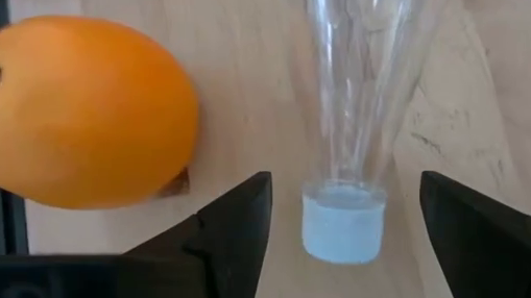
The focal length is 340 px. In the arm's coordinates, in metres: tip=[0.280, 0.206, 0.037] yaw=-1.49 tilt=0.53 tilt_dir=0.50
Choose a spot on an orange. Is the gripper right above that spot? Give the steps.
Orange: at (81, 109)
Where the gripper would land: (356, 178)
Offset right in the image ≈ -0.075 m
Offset up in the image ≈ 0.022 m
Image right, in the arm's axes = (cos(yaw), sin(yaw)) = (cos(-1.49), sin(-1.49)) = (0.081, -0.997)
Image up, in the arm's axes = (-sin(yaw), cos(yaw)) = (0.997, 0.081)
Move = offset right × image right + offset up × image up = -0.075 × (0.081, -0.997) + 0.022 × (0.997, 0.081) = (0.016, 0.077) m
New position = tip + move = (0.280, 0.206) + (0.016, 0.077) = (0.296, 0.283) m
Length of the move = √(0.016² + 0.077²) = 0.079 m
Lined up (within 0.02 m)? 0.079 ≥ 0.02, so no
